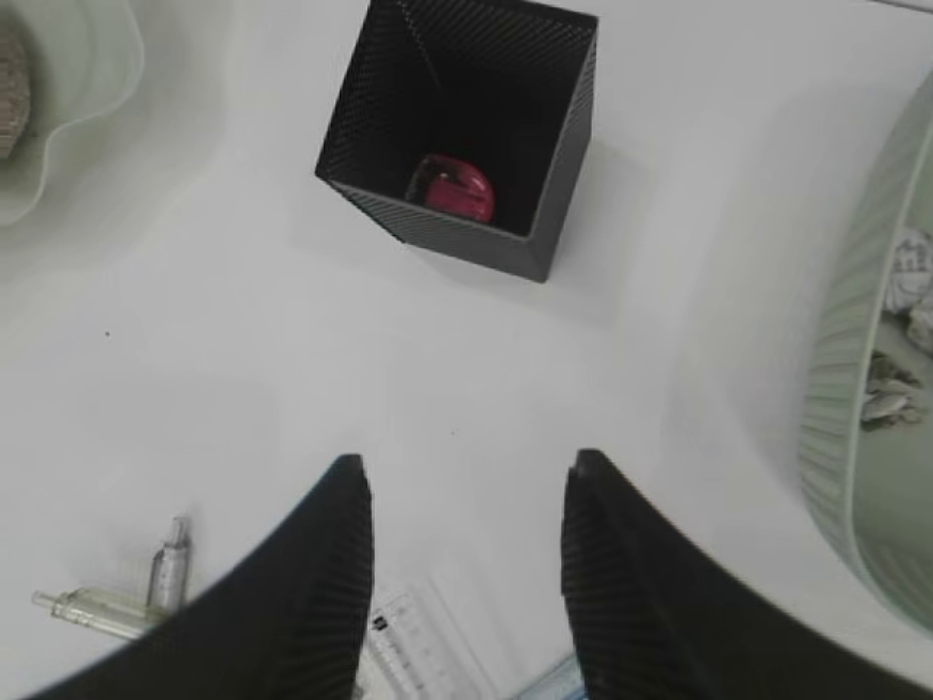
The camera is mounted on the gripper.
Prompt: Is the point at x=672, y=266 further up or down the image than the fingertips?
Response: Up

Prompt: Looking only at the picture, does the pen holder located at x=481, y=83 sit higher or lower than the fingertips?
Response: Higher

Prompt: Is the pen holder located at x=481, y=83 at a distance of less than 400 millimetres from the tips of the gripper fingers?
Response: Yep

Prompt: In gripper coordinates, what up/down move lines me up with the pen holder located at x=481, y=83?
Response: Up by 41 millimetres

